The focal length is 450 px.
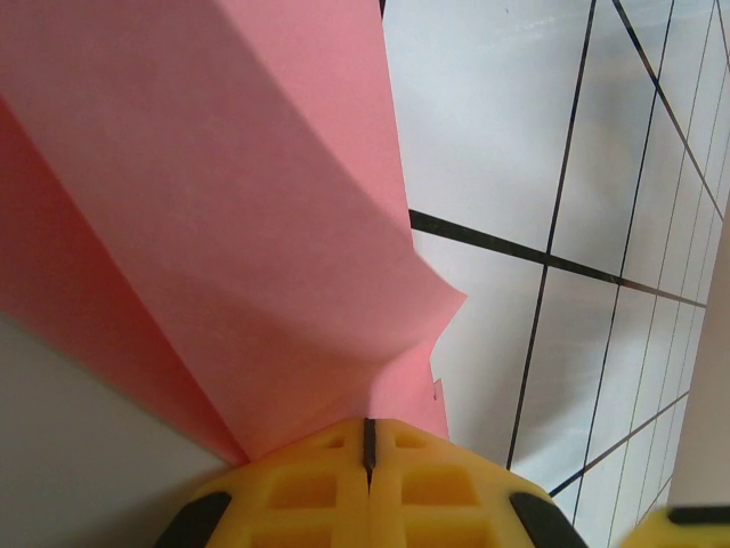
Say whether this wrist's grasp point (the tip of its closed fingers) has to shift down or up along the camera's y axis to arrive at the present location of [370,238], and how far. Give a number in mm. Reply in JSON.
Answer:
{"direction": "up", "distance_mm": 42}

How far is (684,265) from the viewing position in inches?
14.43

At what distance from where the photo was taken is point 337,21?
0.248 ft

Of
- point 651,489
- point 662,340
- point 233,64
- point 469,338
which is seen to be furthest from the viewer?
point 651,489

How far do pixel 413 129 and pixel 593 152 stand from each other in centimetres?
11.3

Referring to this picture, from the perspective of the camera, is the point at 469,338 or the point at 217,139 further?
the point at 469,338

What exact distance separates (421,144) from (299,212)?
1.41 inches

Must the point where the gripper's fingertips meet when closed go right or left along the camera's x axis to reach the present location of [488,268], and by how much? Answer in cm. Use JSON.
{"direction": "right", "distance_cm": 3.4}

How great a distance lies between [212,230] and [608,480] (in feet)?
1.01

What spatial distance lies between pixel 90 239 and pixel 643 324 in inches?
12.54

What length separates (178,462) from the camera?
6.7 centimetres

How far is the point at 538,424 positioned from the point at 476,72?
0.434 feet

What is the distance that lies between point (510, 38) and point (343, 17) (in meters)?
0.06

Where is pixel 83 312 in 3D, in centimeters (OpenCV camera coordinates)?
(-3.4, 0.4, 5.5)

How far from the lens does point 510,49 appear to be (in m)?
0.12

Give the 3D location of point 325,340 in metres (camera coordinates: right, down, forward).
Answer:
(-0.007, 0.012, 0.085)

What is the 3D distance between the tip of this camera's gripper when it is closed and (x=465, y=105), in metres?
0.08

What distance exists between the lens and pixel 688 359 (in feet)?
1.55

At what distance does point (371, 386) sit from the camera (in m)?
0.10

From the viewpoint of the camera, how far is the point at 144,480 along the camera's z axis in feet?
0.21

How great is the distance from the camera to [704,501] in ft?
1.87

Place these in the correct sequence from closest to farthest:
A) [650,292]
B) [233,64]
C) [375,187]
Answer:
1. [233,64]
2. [375,187]
3. [650,292]

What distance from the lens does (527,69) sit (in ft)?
0.41

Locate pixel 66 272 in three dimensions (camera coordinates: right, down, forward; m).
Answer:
(-0.035, -0.001, 0.053)

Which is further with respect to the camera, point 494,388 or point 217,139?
point 494,388

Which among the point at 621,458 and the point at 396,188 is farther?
the point at 621,458

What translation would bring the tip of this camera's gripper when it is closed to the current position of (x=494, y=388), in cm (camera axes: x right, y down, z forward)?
(4.0, 0.1, 4.8)
